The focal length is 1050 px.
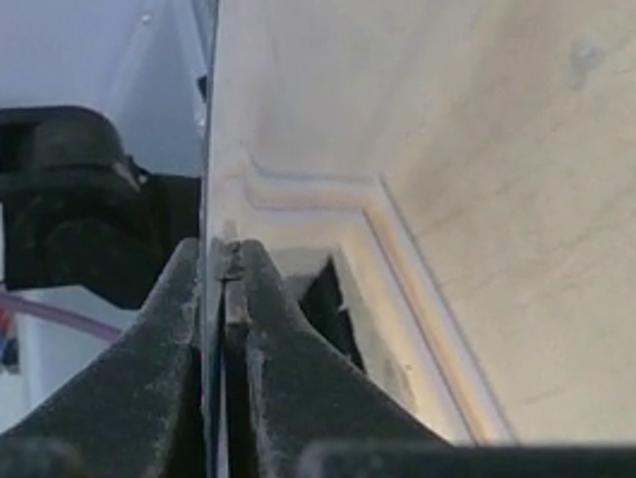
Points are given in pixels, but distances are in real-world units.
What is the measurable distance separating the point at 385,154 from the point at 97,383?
0.38m

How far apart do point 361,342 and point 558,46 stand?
167 mm

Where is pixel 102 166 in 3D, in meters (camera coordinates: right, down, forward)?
(-0.101, -0.034, 0.480)

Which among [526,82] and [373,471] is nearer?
[373,471]

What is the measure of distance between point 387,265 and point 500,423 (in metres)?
0.10

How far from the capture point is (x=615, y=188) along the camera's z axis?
0.34 m

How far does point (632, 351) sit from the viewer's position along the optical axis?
0.33 meters

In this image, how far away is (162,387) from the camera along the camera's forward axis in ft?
0.29

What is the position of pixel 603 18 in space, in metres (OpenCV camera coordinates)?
(0.093, -0.073, 0.346)

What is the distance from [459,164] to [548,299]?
0.07m

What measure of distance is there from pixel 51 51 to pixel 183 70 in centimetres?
16.9

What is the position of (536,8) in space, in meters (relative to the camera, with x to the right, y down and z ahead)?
(0.078, -0.083, 0.377)

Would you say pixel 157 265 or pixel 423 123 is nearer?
pixel 423 123

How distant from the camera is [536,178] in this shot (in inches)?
14.65

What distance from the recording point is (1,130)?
1.598 ft

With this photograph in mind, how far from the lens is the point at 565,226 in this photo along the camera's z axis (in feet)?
1.18

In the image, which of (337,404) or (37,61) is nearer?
(337,404)

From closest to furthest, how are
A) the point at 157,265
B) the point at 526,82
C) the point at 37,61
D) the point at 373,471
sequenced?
the point at 373,471 < the point at 526,82 < the point at 157,265 < the point at 37,61

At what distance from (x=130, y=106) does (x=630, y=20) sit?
52.9 centimetres

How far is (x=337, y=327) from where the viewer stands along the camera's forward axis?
0.49m

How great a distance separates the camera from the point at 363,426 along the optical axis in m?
0.08

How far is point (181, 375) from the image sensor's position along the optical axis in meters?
0.09

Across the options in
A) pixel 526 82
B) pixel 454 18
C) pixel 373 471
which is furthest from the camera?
pixel 454 18
